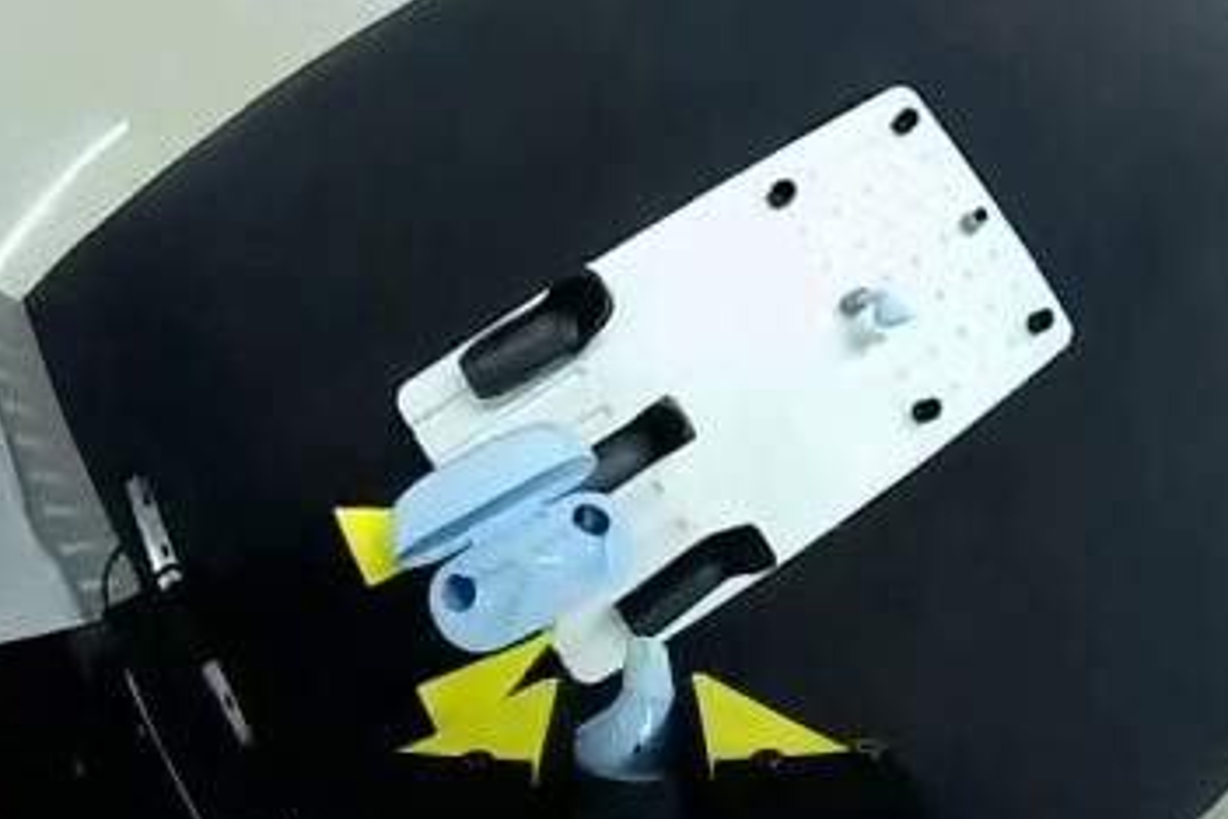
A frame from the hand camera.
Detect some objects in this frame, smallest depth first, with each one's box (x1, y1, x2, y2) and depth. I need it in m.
- light blue plastic part: [388, 424, 626, 654]; 0.158 m
- white perforated board: [399, 88, 1074, 682]; 0.327 m
- small gray plastic part: [840, 287, 913, 343]; 0.327 m

